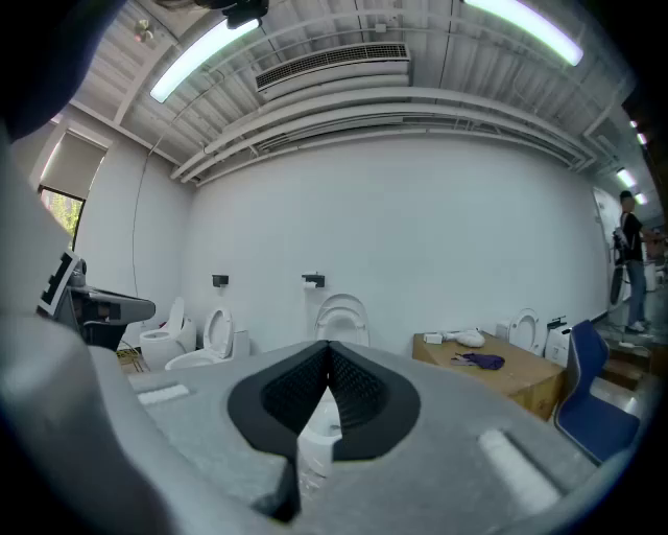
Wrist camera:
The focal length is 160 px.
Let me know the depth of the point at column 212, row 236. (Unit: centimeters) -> 168 centimeters
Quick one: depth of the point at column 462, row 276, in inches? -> 41 inches
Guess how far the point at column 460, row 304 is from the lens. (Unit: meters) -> 1.02 meters
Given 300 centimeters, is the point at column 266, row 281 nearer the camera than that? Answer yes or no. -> yes
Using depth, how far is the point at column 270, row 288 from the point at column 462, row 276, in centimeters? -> 163 centimeters
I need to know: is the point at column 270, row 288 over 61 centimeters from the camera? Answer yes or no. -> yes
